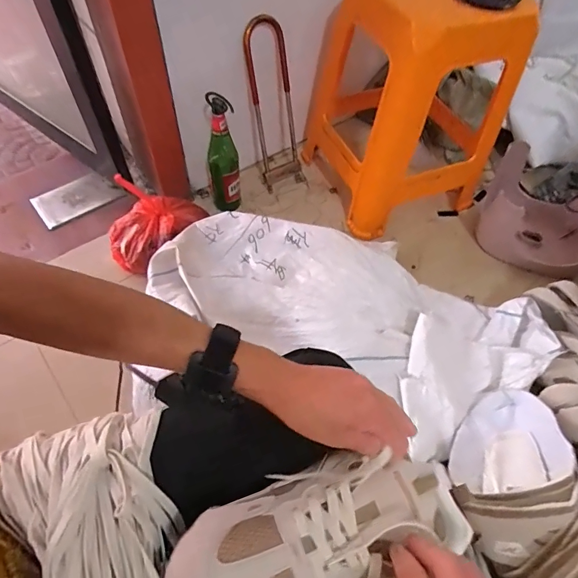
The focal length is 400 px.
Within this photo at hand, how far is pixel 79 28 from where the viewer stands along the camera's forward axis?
742 mm

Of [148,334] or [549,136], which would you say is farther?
[549,136]

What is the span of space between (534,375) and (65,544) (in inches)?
30.00

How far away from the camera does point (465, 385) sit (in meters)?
0.735

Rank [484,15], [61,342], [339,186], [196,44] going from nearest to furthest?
[61,342] → [484,15] → [196,44] → [339,186]

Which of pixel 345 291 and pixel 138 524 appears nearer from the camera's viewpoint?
pixel 138 524

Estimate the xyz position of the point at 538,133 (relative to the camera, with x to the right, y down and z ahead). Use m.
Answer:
(0.715, -0.446, 1.147)

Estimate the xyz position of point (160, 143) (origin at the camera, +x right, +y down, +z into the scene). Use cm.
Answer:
(-36.1, -40.8, 112.5)

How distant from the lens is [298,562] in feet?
0.935

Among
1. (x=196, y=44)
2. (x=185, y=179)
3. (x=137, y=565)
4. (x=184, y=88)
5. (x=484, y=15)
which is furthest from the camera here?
(x=185, y=179)

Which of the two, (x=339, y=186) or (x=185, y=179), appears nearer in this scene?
(x=339, y=186)

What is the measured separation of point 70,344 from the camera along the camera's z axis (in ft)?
0.911

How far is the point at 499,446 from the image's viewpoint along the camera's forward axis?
0.692m

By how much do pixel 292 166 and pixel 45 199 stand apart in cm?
60.2

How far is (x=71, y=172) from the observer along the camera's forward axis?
0.974 meters

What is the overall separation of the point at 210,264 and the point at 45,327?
546mm

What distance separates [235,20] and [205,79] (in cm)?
16.8

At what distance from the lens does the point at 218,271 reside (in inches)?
31.21

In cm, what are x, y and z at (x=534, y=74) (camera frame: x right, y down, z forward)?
(66.3, -58.0, 108.2)

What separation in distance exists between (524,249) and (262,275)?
70.4 centimetres

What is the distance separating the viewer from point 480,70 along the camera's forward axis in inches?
41.44

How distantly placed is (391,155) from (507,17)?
0.956 feet

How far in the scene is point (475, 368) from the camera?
743 millimetres
